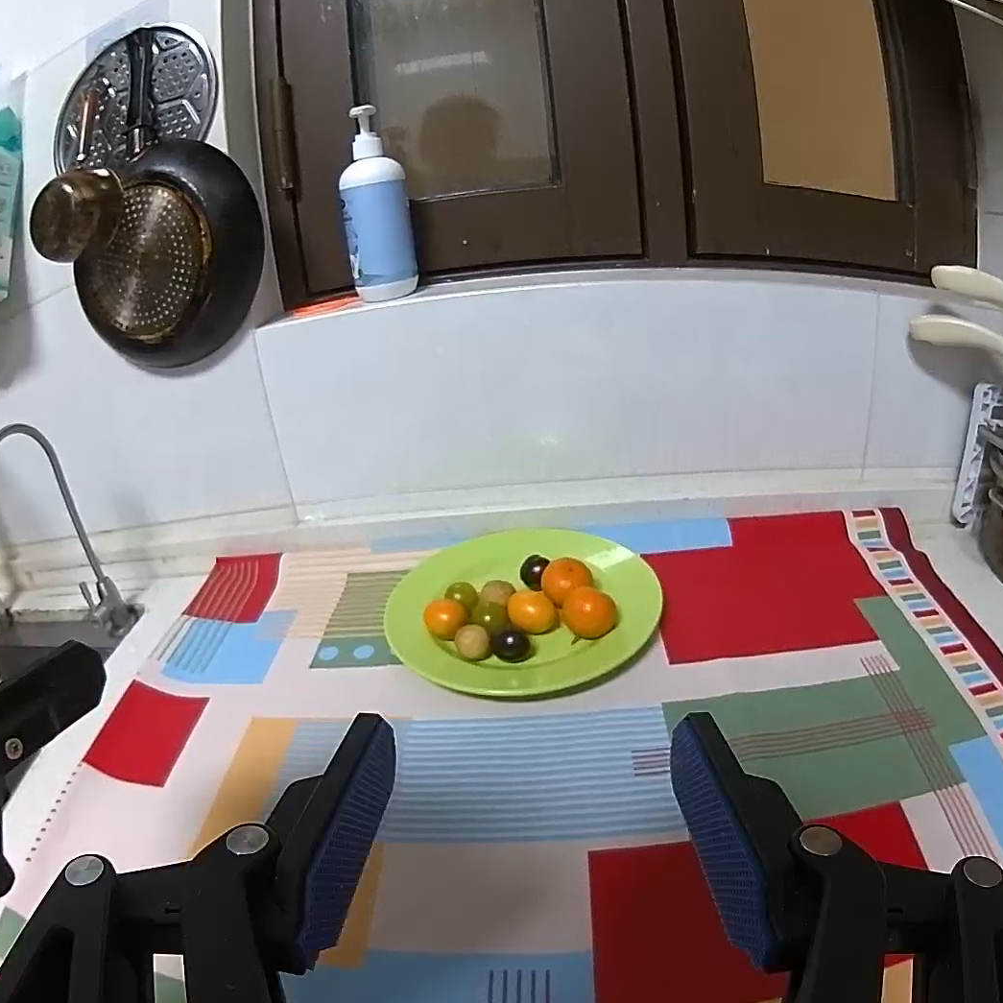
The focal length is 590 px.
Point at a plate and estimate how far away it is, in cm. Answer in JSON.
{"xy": [563, 665], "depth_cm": 40.2}
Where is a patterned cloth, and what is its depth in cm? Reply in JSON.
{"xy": [532, 977], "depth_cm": 22.9}
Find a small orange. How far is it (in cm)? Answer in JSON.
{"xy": [563, 574], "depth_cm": 46.0}
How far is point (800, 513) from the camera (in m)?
0.546
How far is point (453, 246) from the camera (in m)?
0.502
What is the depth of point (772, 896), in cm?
6.6
